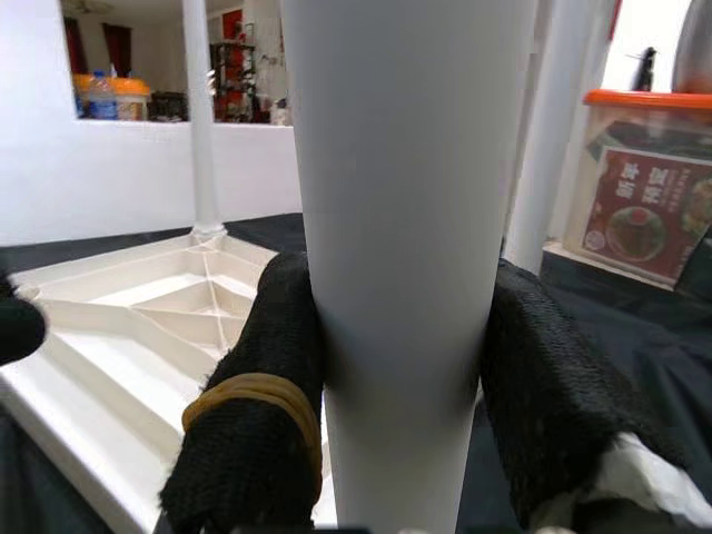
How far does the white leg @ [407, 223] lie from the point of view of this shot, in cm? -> around 6.1 centimetres
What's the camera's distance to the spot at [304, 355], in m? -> around 0.067 metres
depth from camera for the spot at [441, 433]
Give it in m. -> around 0.084 metres
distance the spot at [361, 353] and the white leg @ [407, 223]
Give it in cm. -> around 2.4 centimetres
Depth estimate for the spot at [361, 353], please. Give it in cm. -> around 7.3 centimetres
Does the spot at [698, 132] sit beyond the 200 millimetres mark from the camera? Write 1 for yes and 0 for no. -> 1
